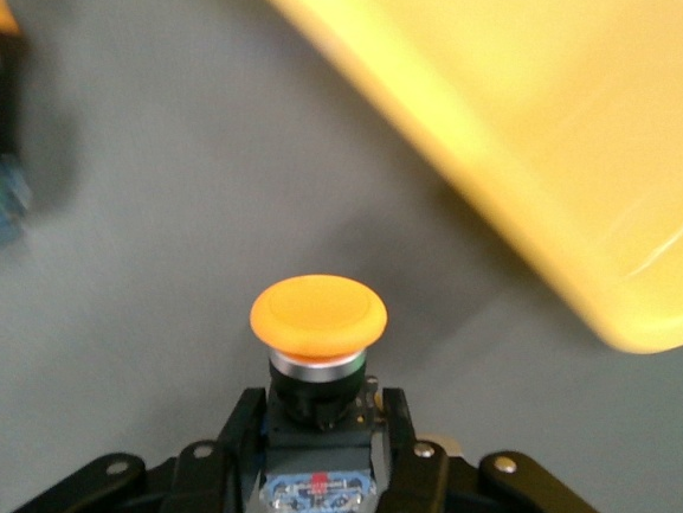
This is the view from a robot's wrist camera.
The 3D distance between the orange-capped button near <316, 327> and point <29, 149> comes to 5.2 inches.
Between point <65, 297> and point <653, 2>, the distance is 10.4 inches.
By my estimate, the orange-capped button near <316, 327> is 4.6 inches from the camera.
From the viewpoint of this photo, point <65, 297> is 7.3 inches away.
Of point <522, 401> and point <663, 282>, the one sitting further away is point <522, 401>.
Point <290, 27> appears at a camera distance of 6.6 inches.
Taking depth into account, point <165, 146> and point <522, 401> are 8.1 inches apart.
